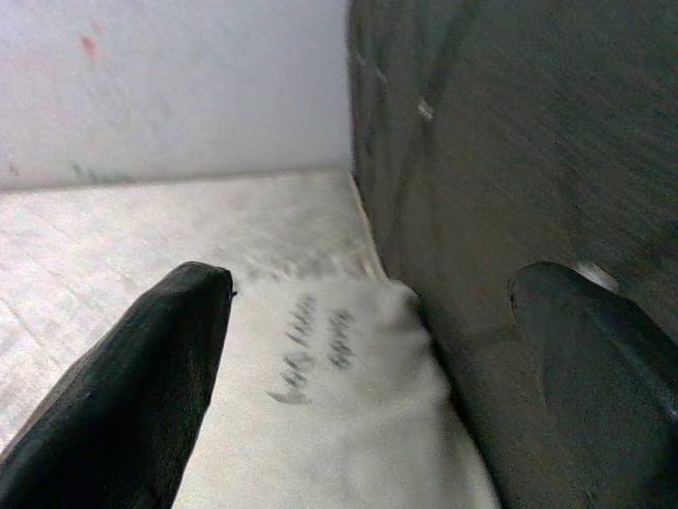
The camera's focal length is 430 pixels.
**Could you estimate how far the spot at pixel (405, 309) is from the camera? Report lengths in centimeters.**
Around 51.2 centimetres

**depth from camera for the spot at pixel (82, 28)
Report lengths in centimeters.**
Around 112.0 centimetres

**Guess how far the spot at pixel (532, 211) is from the lens. Report lengths in centimeters.**
Around 25.2 centimetres

